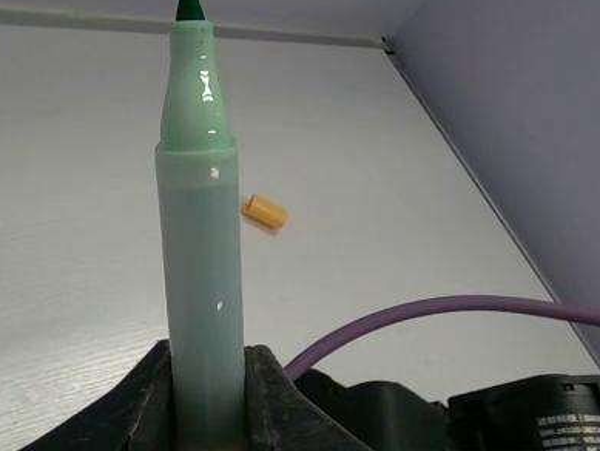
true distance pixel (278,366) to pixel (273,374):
0.3 inches
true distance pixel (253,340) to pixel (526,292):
17.3 inches
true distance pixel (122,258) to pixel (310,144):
12.4 inches
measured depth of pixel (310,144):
29.1 inches
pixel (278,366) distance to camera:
4.7 inches
